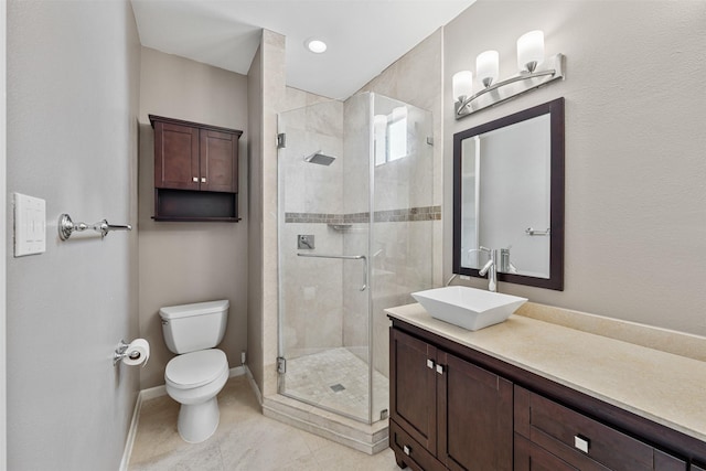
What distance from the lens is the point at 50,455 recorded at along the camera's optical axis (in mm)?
711

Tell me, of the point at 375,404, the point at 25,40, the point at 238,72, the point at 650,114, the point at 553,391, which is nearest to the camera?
the point at 25,40

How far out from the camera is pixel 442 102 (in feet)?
6.70

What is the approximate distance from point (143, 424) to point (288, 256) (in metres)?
1.48

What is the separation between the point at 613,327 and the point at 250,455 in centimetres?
197

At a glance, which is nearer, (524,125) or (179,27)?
(524,125)

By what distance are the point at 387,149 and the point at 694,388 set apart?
1.82m

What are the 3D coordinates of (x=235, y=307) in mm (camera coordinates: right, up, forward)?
(-1031, -629, 2600)

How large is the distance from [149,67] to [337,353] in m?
2.80

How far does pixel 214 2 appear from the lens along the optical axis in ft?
6.06

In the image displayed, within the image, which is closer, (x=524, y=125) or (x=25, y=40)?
(x=25, y=40)

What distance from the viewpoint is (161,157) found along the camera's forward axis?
216 centimetres

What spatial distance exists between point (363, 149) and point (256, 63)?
111 cm

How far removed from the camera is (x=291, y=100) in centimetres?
290

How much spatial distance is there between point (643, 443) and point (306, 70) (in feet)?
9.64

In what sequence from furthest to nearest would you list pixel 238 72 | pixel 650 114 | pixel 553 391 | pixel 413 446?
1. pixel 238 72
2. pixel 413 446
3. pixel 650 114
4. pixel 553 391

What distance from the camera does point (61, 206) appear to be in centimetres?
83

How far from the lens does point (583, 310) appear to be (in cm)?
136

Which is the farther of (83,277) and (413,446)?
(413,446)

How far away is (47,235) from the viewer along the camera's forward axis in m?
0.74

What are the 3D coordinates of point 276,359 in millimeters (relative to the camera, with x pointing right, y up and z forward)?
(-564, -908, 2178)

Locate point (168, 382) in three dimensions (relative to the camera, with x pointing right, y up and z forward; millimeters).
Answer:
(-1113, -884, 1784)

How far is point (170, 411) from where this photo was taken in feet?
7.03
